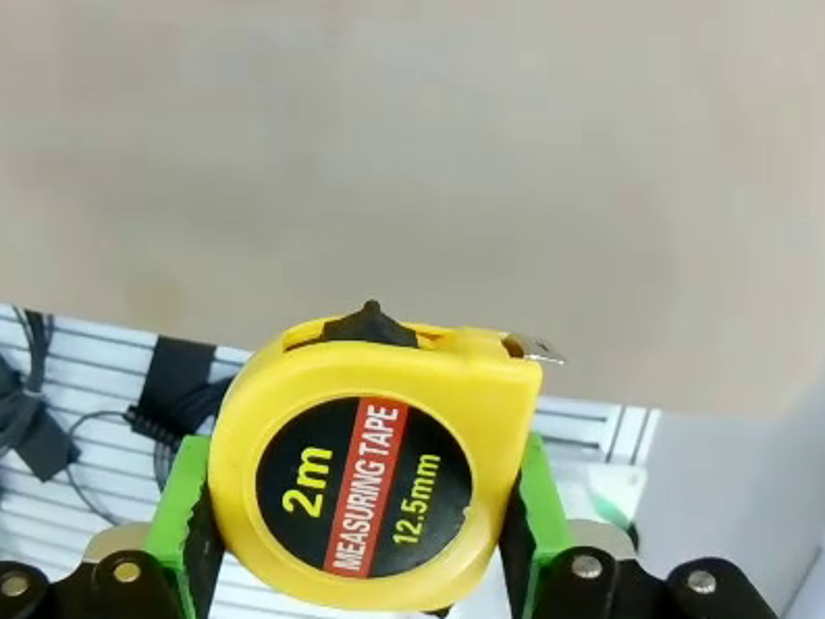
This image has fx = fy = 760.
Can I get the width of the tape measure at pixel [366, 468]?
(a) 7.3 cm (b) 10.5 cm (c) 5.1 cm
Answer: (c) 5.1 cm
